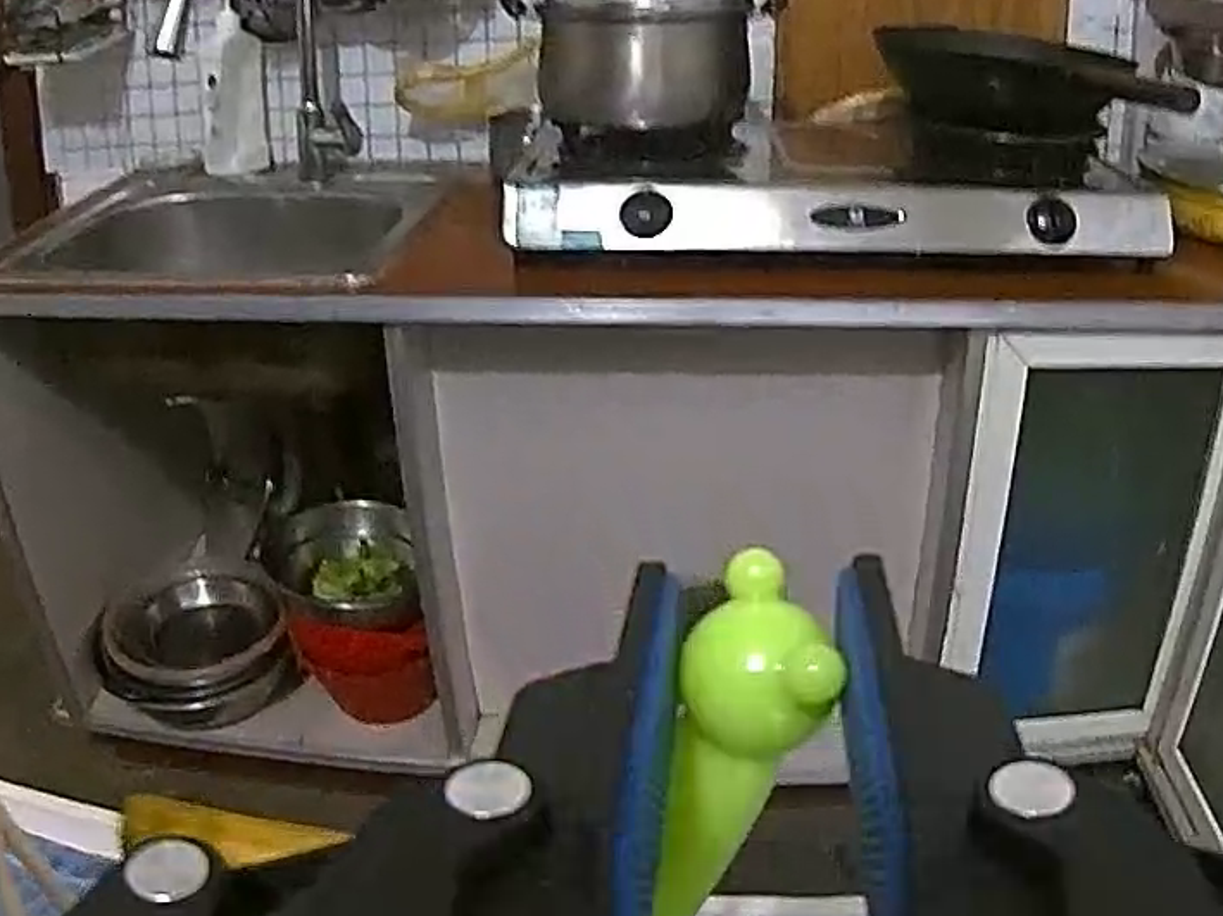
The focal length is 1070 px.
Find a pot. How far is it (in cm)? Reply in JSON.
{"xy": [639, 47], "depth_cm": 111.6}
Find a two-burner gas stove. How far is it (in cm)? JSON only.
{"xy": [878, 187], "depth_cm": 108.7}
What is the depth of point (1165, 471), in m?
1.13
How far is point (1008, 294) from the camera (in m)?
1.05
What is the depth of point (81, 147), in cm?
150.1
